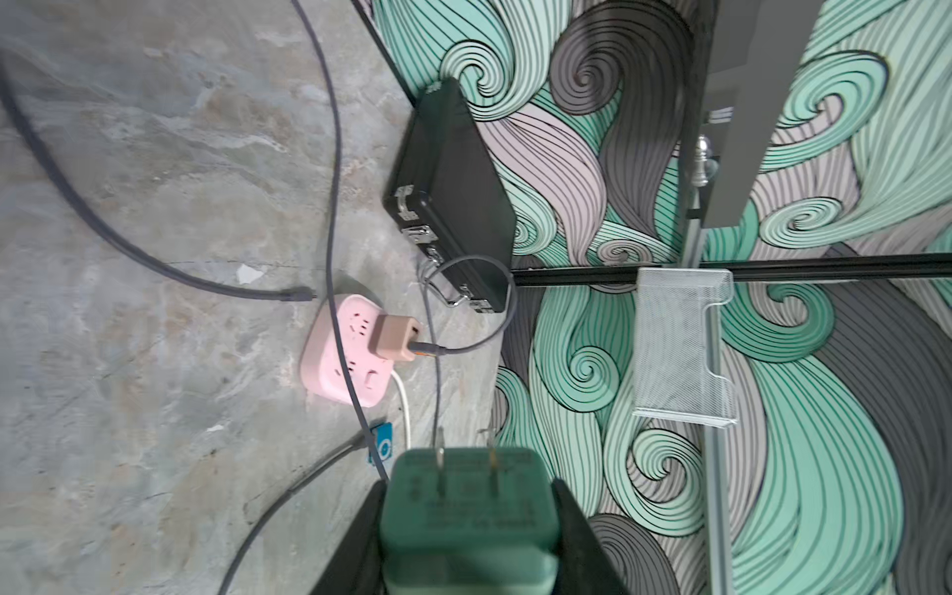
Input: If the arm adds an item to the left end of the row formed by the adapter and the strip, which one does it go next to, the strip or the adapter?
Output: the strip
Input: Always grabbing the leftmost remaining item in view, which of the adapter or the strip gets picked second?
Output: the adapter
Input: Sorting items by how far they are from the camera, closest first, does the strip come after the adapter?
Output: yes
